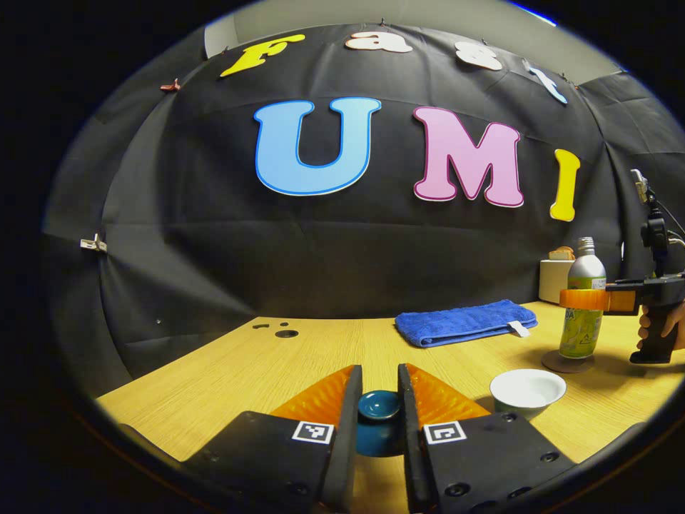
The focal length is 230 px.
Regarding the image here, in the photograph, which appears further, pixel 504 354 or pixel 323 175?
pixel 323 175

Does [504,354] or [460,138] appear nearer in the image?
[504,354]

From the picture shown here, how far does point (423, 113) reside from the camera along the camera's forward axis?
0.492 m

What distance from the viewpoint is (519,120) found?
1.548ft

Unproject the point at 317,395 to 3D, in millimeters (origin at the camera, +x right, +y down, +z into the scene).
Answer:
(-17, 78, 97)

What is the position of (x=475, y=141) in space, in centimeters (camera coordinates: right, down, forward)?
(36.1, -38.7, 50.6)

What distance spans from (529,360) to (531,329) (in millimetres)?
193

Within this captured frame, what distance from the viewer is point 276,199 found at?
1.824 ft

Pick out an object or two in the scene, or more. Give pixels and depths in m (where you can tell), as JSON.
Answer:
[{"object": "dark blue teacup lid", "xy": [379, 412], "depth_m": 0.091}, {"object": "wooden table", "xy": [245, 371], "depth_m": 0.303}, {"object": "folded blue towel", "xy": [464, 323], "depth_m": 0.458}, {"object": "open white teacup", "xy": [528, 390]}, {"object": "silver-and-green water bottle", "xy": [582, 335]}, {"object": "brown coaster", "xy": [566, 363], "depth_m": 0.175}]

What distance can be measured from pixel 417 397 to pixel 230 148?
697 millimetres

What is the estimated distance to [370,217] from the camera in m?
0.567

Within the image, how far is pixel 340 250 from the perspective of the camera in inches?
23.18

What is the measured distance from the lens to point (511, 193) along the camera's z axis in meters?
0.540

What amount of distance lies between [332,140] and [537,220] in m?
0.708

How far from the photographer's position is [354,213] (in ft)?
1.855

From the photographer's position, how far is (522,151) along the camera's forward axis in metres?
0.500

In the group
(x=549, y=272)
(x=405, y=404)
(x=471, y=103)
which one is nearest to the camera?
(x=405, y=404)

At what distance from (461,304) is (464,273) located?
11.3 centimetres
